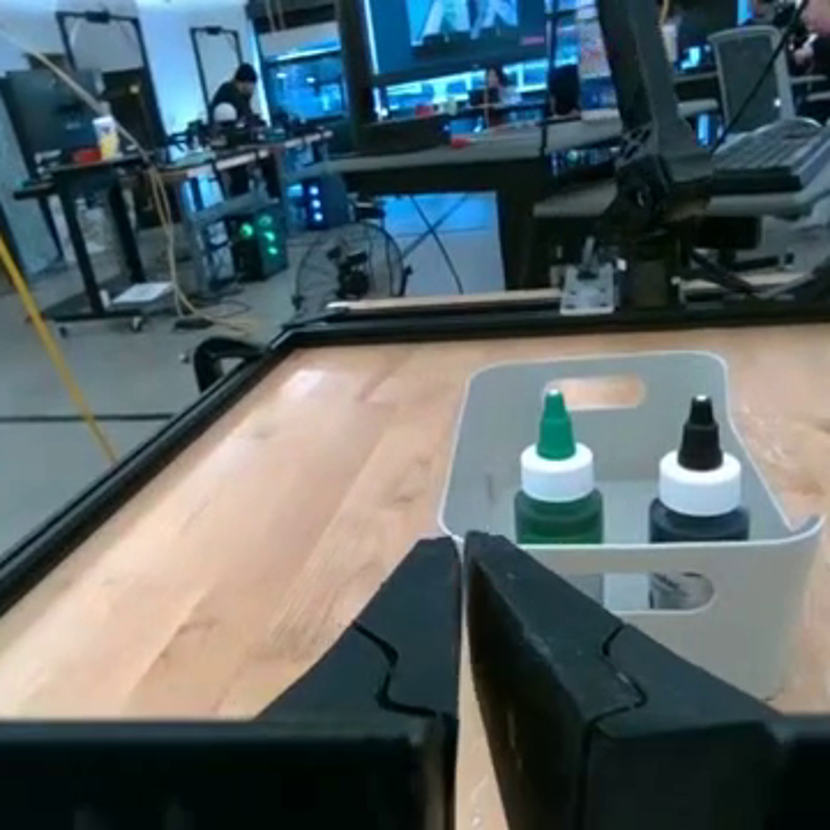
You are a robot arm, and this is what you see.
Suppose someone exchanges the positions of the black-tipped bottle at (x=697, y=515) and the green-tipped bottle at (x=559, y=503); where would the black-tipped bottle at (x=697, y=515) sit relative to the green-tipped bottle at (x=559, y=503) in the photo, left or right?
Left.
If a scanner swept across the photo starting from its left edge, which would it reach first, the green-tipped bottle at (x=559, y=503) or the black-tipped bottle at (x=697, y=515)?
The green-tipped bottle.
